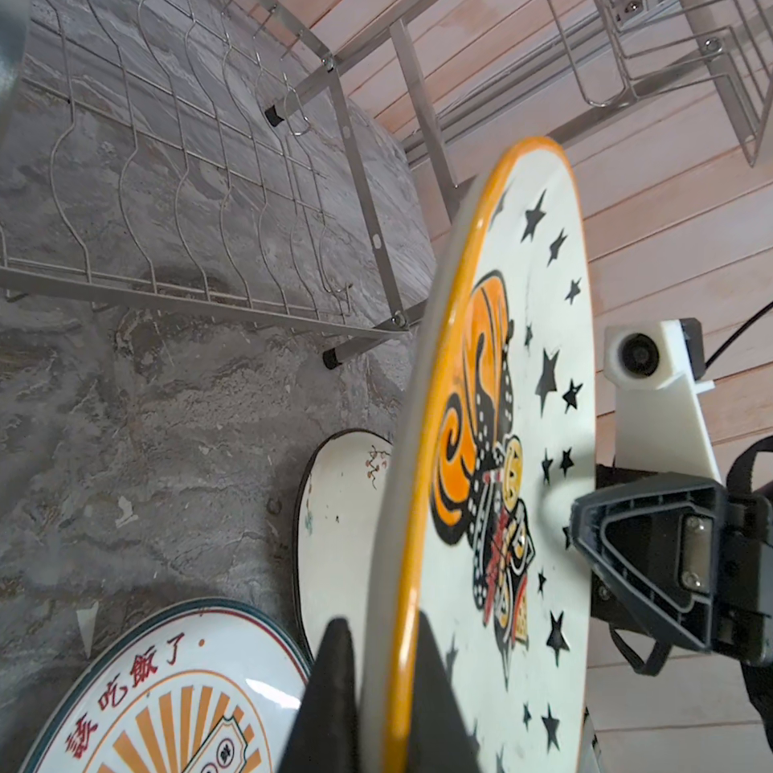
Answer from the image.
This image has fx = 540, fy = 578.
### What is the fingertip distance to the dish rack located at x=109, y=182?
around 31.0 cm

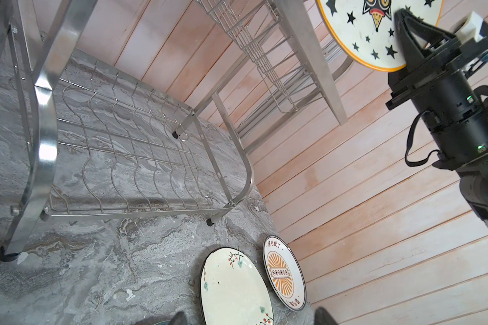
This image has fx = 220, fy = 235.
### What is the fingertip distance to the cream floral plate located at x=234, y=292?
around 36.6 cm

